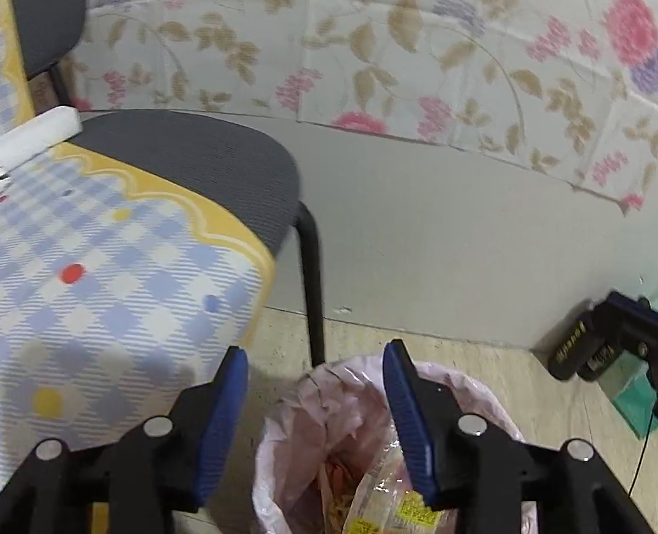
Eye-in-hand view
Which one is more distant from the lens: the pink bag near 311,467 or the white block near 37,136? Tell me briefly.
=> The more distant is the pink bag.
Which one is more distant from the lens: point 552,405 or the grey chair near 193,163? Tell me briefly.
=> The more distant is point 552,405.
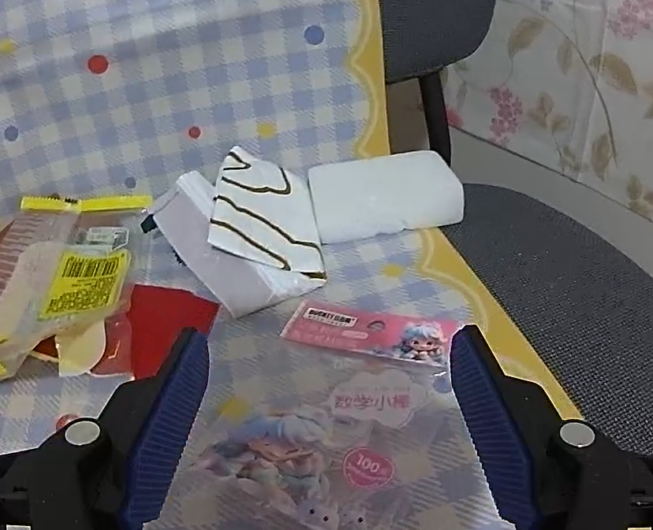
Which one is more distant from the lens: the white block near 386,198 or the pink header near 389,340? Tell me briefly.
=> The more distant is the white block.
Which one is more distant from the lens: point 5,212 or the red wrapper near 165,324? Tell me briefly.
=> The more distant is point 5,212.
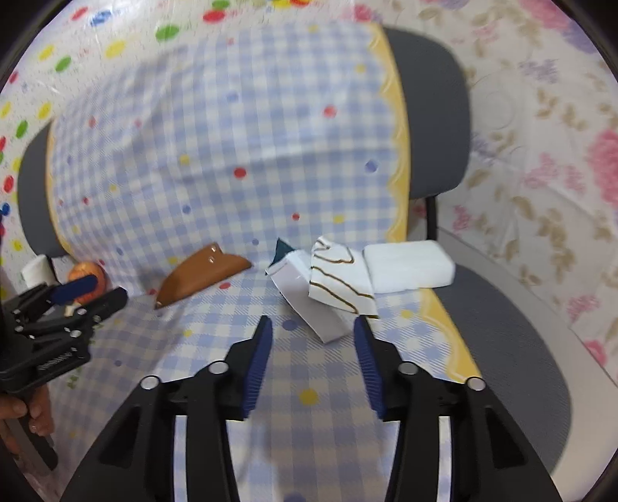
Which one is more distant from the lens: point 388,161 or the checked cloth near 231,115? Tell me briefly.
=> The more distant is point 388,161.
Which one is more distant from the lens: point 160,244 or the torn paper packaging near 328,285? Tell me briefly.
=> The more distant is point 160,244.
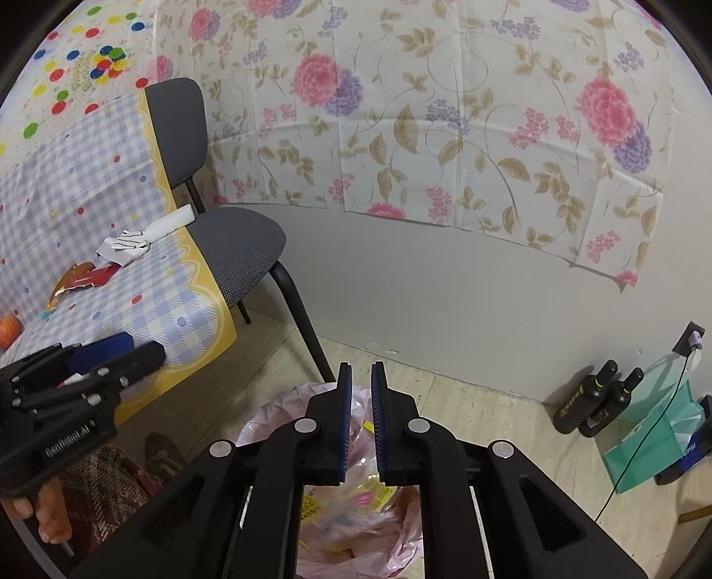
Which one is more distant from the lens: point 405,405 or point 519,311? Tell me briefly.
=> The more distant is point 519,311.
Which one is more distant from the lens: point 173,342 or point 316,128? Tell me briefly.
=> The more distant is point 316,128.
